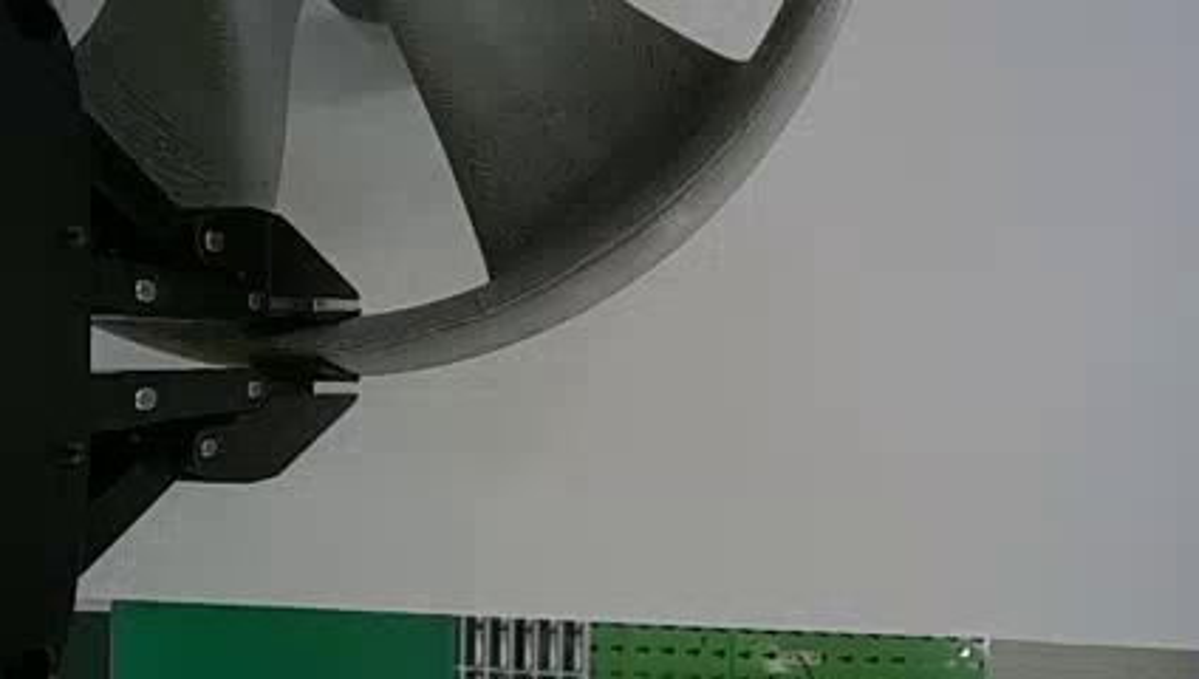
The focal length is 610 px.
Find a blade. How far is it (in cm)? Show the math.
Pixel: (566, 91)
Edge pixels: (441, 138), (684, 36)
Apparent size = √((684 − 441)² + (138 − 36)²) = 264 px
Physical size ≈ 6.8 cm
Distance from the camera = focal length × physical size / apparent size = 610 × 6.8 / 264 = 15.7 cm
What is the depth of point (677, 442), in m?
0.30
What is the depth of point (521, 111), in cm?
15.6
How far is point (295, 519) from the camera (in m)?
0.31
